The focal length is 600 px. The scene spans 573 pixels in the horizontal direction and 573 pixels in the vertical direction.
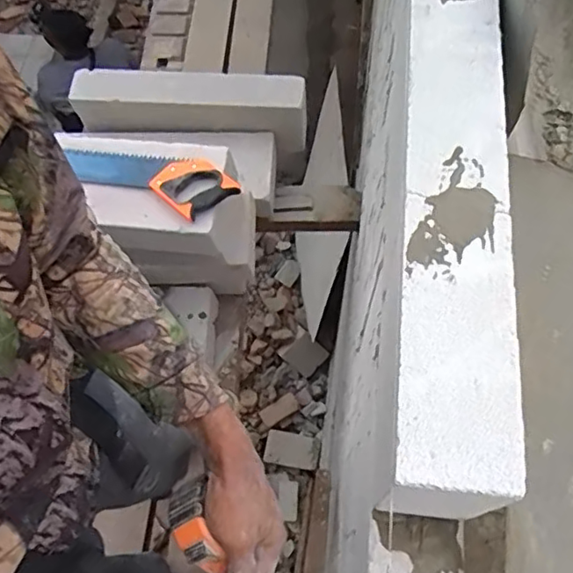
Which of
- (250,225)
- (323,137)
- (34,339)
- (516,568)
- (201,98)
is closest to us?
(34,339)

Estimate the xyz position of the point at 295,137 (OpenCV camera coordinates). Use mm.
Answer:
(24, -389, 1568)

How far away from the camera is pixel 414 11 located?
2.268ft

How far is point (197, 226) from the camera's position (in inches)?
45.73

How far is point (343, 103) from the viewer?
2.651 metres

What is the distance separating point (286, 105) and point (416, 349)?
1.174 m

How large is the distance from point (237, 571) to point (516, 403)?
0.270 metres

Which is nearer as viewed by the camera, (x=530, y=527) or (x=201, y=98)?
(x=530, y=527)

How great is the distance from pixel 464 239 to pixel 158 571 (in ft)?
3.068

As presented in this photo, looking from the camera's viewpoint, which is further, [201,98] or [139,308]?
[201,98]

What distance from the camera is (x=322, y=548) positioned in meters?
1.300

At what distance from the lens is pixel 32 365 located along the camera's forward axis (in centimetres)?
35.1

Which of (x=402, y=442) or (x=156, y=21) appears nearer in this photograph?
(x=402, y=442)

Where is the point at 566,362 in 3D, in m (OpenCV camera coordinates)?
(0.308, 0.084, 0.660)

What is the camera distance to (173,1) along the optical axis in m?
1.951

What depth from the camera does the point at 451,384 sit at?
0.495 m

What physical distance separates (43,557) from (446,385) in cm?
36.0

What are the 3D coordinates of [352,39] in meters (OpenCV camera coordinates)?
(0.282, -1.048, 2.551)

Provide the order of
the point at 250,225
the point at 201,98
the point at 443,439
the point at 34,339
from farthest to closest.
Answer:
1. the point at 201,98
2. the point at 250,225
3. the point at 443,439
4. the point at 34,339

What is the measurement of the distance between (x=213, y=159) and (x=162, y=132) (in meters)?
0.491

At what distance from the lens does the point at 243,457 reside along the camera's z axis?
0.508 m

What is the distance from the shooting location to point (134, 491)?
77.0 centimetres

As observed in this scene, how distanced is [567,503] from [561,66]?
0.814 m
